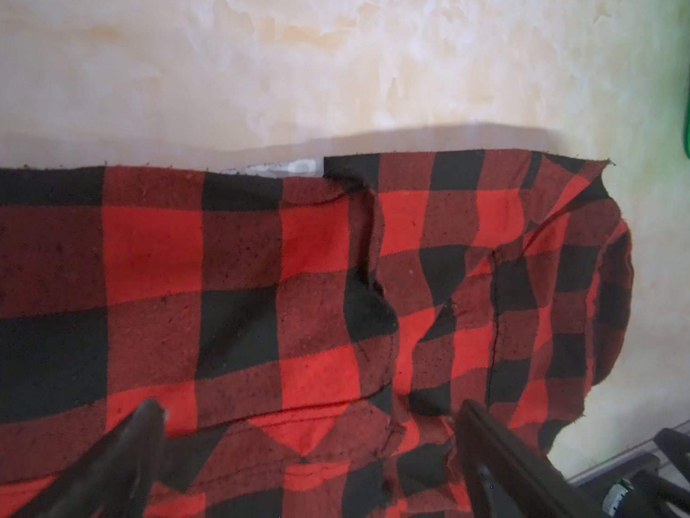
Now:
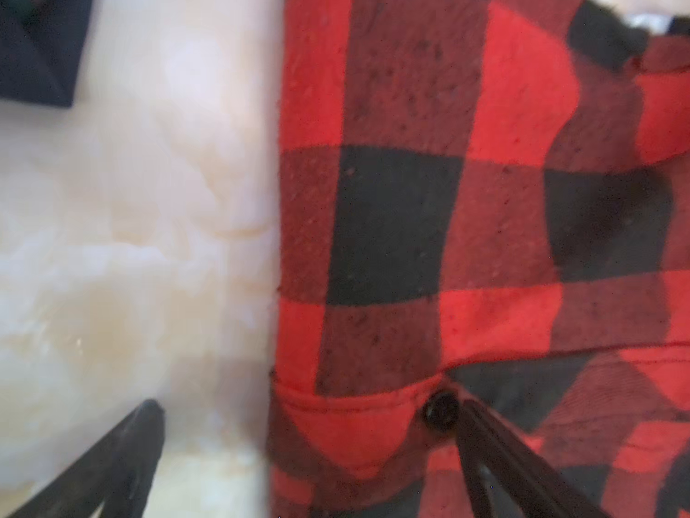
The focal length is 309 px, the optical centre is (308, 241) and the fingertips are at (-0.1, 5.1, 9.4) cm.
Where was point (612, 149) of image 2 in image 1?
[260, 269]
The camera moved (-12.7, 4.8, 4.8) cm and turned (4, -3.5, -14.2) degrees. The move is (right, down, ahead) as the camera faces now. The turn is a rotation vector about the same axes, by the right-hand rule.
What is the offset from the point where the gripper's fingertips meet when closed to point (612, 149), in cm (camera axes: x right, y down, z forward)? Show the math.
In image 1: (260, 269)
Lens distortion: small
Without the rotation = (260, 269) rotated by (-4, 3.5, 14.2) degrees = (271, 280)
Shift in x = 271 - 612 = -341 px
Pixels from centre = 271 - 308 = -37 px
Depth = (focal length × move right - pixels from centre × move ahead) / shift = (309 × (-12.7) - (-37) × 4.8) / (-341) = (-3924.3 - (-177.6)) / (-341) = -3746.7 / (-341) = 11.0 cm
Right of the camera ≈ 10.9 cm
Down from the camera ≈ -3.1 cm
From the fingertips = (right, down, depth) - fingertips = (10.9, -3.1, 11.0) - (-0.1, 5.1, 9.4) = (11.0, -8.2, 1.6) cm
Between the fingers? no
